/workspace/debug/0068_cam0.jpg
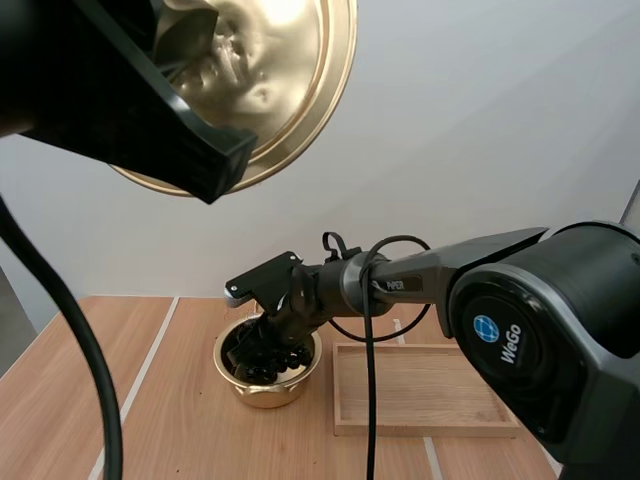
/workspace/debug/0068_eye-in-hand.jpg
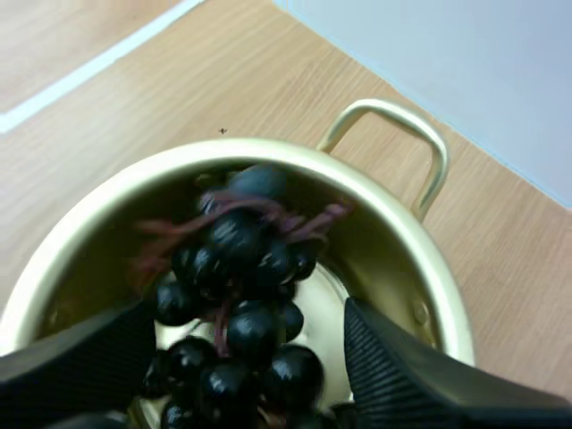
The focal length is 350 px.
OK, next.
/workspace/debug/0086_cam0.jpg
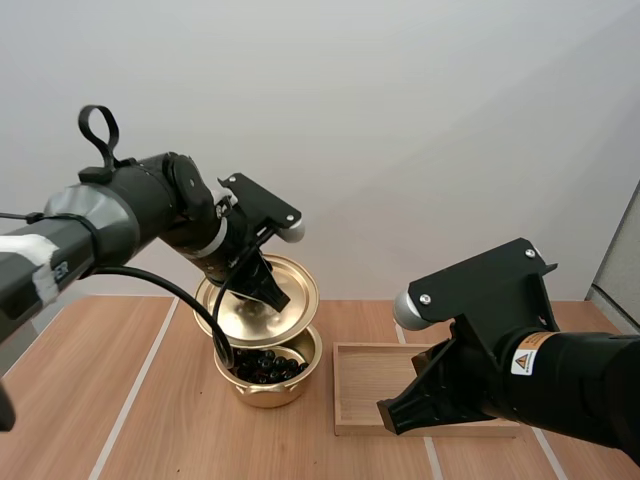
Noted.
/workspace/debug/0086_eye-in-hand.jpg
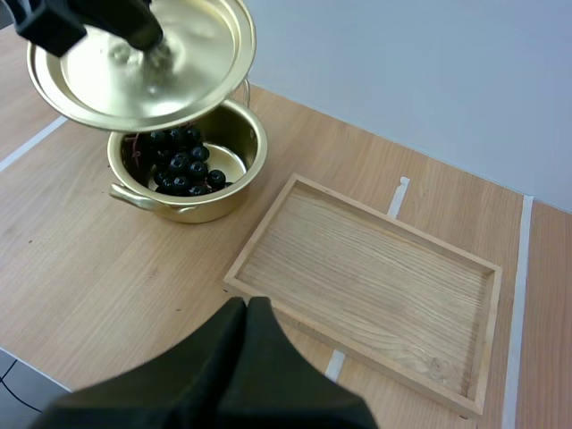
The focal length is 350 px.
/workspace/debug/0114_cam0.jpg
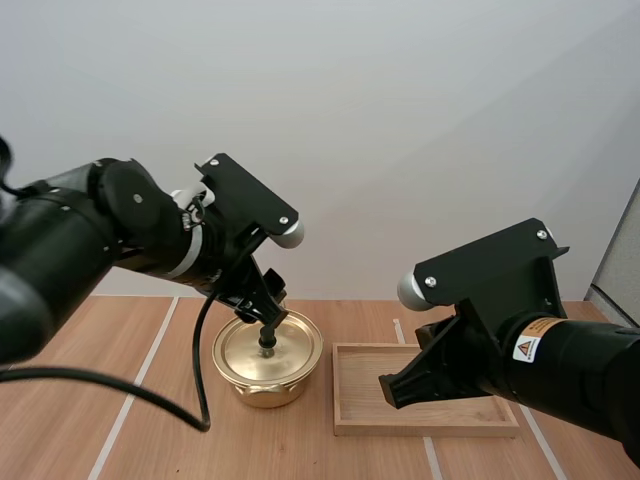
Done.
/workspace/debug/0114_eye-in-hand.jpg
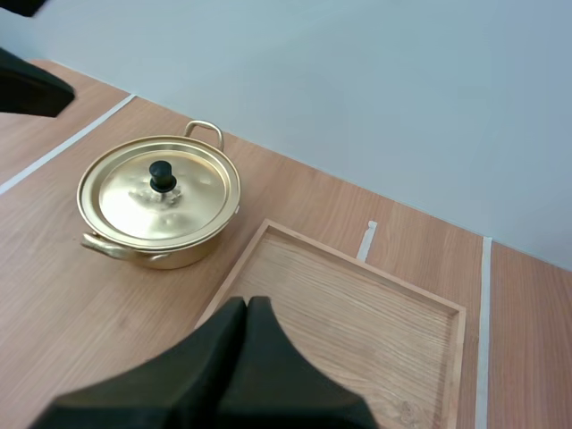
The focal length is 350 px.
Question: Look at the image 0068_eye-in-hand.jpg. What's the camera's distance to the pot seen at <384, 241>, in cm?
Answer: The depth is 14.1 cm.

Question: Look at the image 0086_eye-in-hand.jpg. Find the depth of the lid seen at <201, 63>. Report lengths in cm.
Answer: Looks like 26.4 cm.

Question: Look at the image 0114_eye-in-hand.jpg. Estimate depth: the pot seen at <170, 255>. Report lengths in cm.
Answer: Roughly 34.8 cm from the viewpoint.

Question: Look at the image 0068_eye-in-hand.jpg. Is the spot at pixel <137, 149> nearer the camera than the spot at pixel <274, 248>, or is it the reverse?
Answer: The spot at pixel <274, 248> sits closer.

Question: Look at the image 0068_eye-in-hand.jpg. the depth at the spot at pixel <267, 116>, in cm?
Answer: Roughly 23.9 cm from the viewpoint.

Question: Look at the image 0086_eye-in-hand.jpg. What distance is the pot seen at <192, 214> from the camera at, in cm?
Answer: Roughly 36.4 cm from the viewpoint.

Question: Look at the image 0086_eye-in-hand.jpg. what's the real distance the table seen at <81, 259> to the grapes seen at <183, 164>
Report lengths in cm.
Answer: Approximately 14.5 cm.

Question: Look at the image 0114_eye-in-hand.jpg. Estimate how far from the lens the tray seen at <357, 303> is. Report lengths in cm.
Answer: That's 39.6 cm.

